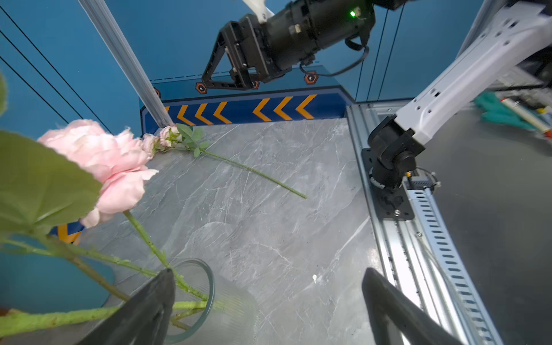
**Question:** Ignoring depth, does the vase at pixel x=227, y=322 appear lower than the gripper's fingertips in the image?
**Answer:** yes

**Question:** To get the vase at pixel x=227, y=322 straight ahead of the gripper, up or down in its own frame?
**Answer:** down

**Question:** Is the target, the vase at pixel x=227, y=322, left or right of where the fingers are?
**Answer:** left

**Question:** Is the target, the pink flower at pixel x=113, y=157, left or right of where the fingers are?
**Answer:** left

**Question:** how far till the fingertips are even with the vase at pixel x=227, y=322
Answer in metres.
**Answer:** 0.062 metres

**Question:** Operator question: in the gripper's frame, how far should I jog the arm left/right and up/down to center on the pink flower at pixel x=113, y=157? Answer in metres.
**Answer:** left by 0.101 metres, up by 0.037 metres

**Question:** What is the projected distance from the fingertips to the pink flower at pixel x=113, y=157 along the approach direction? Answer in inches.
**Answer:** 2.2 inches

